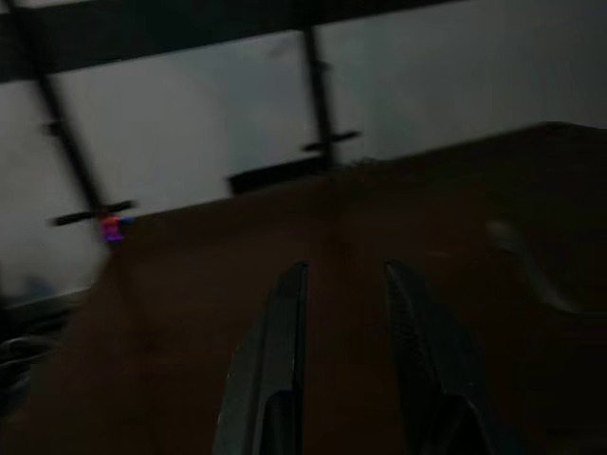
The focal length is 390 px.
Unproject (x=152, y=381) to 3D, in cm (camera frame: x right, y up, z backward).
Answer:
(-13.8, -14.5, -34.8)

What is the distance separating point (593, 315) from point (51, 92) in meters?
1.215

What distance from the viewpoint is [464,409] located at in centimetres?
6.5

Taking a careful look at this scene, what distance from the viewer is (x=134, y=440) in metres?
0.295

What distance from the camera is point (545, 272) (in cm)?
38.8

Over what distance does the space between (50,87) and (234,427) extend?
121.2 centimetres

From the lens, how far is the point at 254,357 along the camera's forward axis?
7.3 cm

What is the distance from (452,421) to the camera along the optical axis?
0.220 feet

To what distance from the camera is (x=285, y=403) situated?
0.217 ft

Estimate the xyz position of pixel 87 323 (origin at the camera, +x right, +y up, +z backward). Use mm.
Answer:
(-256, -120, -452)

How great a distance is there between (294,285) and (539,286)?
364 millimetres

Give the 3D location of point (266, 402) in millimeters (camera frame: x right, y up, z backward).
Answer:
(-6, -31, -65)

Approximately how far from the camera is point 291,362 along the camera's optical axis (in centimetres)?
7.1

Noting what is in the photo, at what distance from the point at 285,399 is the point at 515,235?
475mm

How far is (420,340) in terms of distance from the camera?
78 millimetres

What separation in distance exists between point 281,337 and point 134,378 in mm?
342

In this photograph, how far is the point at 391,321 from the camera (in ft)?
0.318
